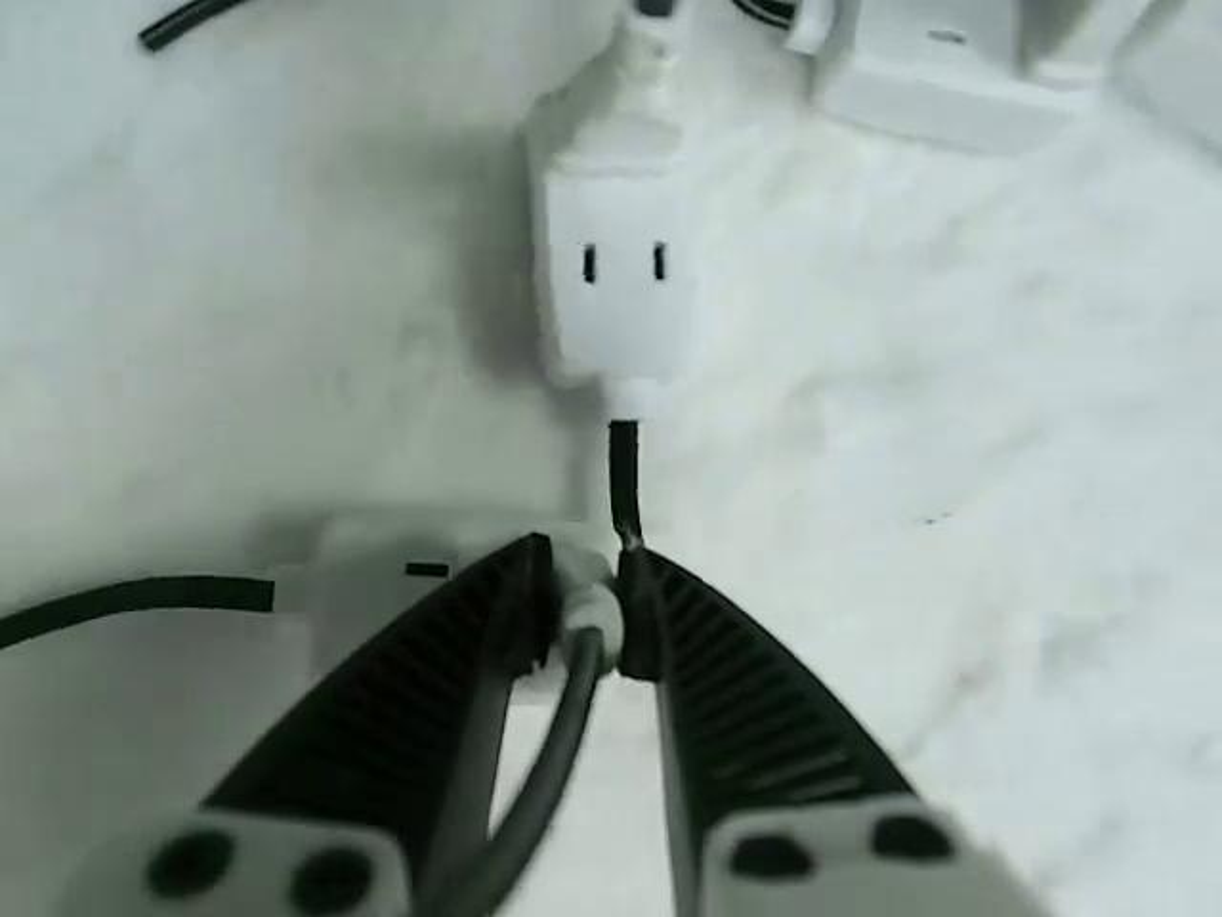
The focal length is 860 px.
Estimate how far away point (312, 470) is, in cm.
15.7
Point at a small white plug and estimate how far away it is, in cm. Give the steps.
Pixel: (604, 138)
Opposite edges: (533, 216), (684, 207)
Size in the image = √((684 - 533)² + (216 - 207)²) = 151 px
Actual size ≈ 2.7 cm
Depth = focal length · actual size / size in the image = 860 · 2.7 / 151 = 15.4 cm
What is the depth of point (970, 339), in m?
0.170
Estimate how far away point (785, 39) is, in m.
0.172
